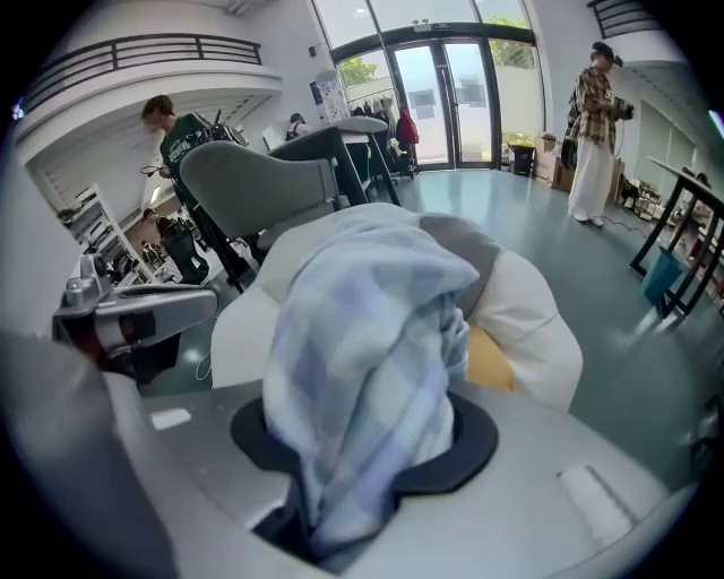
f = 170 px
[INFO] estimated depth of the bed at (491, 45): Not visible.
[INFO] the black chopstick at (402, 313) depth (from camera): Not in frame.
